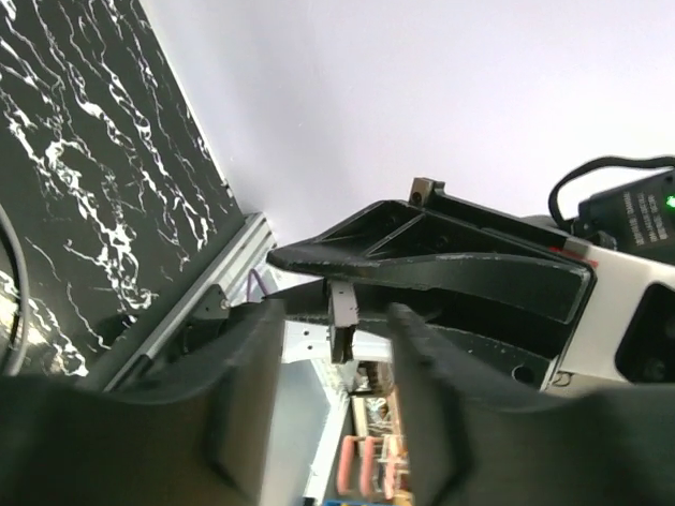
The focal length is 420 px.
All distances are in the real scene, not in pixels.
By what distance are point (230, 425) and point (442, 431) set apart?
41 mm

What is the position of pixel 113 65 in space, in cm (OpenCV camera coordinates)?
(-28.7, -23.9, 53.2)

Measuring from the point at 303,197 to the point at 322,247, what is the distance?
62.6 centimetres

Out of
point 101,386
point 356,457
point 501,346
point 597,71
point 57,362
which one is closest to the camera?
point 501,346

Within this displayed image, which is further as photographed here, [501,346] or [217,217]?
[217,217]

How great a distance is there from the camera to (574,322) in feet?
0.561

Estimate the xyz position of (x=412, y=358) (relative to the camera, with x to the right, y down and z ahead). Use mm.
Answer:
(19, 27, 107)

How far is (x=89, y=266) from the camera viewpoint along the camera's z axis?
1.528 ft

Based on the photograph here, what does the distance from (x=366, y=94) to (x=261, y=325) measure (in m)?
0.612

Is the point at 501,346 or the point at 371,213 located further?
the point at 371,213

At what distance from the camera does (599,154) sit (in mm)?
627

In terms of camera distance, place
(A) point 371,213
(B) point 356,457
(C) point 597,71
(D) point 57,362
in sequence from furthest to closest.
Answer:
(B) point 356,457
(C) point 597,71
(D) point 57,362
(A) point 371,213

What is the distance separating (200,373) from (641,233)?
0.738 ft

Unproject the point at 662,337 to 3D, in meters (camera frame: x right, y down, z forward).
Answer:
(0.127, 0.033, 0.160)

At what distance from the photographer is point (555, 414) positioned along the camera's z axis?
43 millimetres

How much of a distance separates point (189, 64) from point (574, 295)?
686 mm

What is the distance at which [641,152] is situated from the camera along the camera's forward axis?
24.09 inches

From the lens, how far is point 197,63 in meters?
0.678

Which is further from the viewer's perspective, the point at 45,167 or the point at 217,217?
the point at 217,217

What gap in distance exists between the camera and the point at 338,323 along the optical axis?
6.06 inches

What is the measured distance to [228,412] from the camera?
0.081 metres

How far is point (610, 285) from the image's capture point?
170mm

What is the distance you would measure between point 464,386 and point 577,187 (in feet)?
2.310
